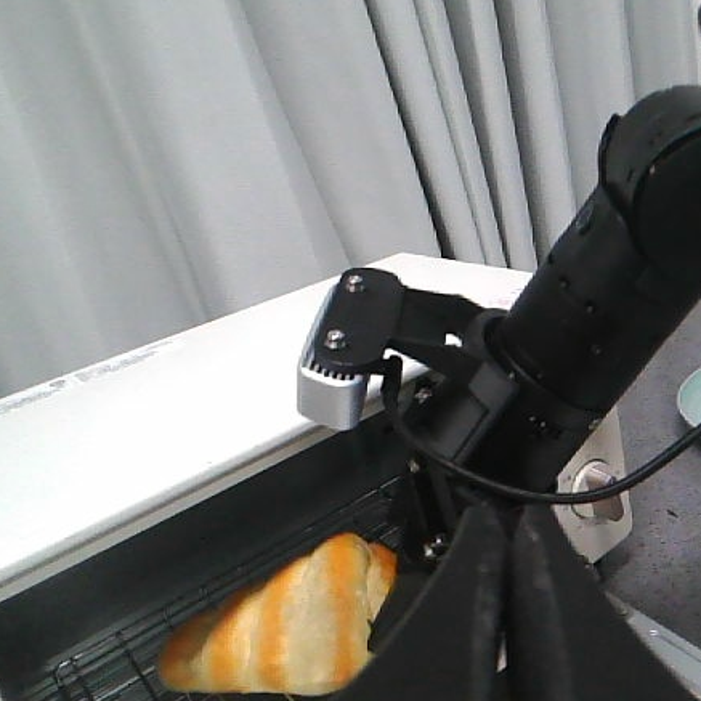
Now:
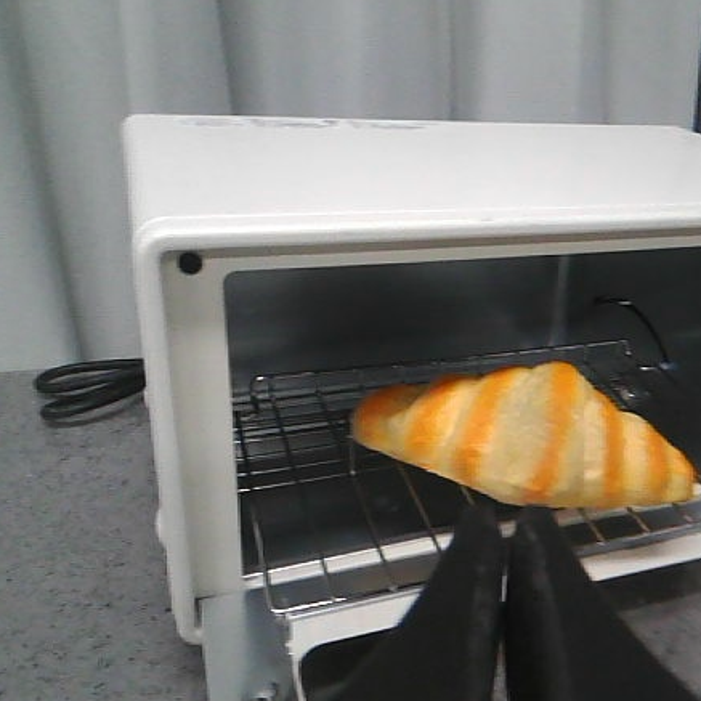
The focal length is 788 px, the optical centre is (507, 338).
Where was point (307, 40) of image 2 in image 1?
[22, 295]
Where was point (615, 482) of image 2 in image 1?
hidden
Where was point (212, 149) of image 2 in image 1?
out of view
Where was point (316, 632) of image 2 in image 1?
out of view
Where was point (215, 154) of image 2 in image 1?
out of view
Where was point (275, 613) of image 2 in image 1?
out of view
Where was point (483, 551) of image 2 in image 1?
on the gripper
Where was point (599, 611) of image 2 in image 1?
on the gripper
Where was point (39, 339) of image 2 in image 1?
out of view
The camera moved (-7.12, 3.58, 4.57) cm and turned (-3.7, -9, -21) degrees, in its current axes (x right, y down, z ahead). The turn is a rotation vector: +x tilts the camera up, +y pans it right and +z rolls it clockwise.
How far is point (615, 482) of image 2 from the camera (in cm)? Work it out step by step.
Same point in image 1: hidden, so can't triangulate
Depth by eye ≈ 33.8 cm
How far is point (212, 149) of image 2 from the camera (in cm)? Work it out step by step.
Same point in image 1: out of view, so can't triangulate
Depth by eye ≈ 36.5 cm
